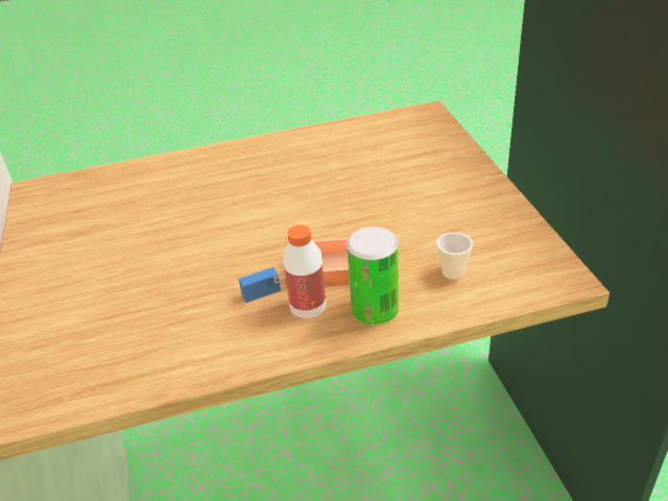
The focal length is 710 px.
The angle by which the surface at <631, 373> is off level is 90 degrees.
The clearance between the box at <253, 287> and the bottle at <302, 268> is 2.6 cm.
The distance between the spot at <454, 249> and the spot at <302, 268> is 24.3 cm.
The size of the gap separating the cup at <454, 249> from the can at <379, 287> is 7.9 cm.
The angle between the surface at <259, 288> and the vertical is 0 degrees.
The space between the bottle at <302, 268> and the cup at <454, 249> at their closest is 16.7 cm.
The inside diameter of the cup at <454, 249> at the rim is 4.6 cm.
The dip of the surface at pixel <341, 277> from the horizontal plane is 90 degrees.
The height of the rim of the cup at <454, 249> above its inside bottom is 5.1 cm.
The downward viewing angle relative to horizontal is 39 degrees.
